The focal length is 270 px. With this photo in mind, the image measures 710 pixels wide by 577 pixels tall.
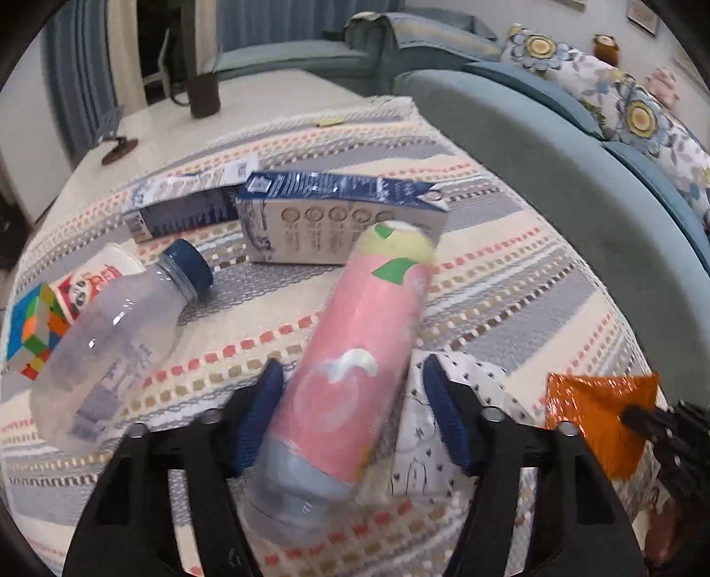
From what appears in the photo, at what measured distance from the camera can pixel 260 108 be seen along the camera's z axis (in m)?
0.415

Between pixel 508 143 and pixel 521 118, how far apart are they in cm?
9.0

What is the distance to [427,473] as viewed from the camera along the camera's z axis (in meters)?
0.117

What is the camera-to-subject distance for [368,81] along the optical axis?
3.150 ft

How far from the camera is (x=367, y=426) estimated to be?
0.333 feet

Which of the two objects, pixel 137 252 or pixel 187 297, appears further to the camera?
pixel 137 252

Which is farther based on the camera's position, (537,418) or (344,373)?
(537,418)

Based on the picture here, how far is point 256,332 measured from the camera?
158 millimetres

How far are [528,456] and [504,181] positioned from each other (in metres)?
0.830

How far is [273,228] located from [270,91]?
573 mm

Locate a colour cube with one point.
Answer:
[33, 329]

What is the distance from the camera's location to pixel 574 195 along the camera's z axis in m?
0.488

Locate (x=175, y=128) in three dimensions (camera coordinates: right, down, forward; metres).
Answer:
(-0.355, -0.326, 0.377)

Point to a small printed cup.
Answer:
(96,275)

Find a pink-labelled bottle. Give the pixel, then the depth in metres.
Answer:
(355, 351), 0.109 metres

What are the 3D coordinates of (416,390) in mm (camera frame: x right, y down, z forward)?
(34, 54, 142)

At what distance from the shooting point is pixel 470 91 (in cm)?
63.9

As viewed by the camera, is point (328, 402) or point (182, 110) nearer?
point (328, 402)

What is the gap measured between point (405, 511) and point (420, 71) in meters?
1.175

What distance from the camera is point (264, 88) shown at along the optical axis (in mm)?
515

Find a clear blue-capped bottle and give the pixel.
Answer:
[120, 329]
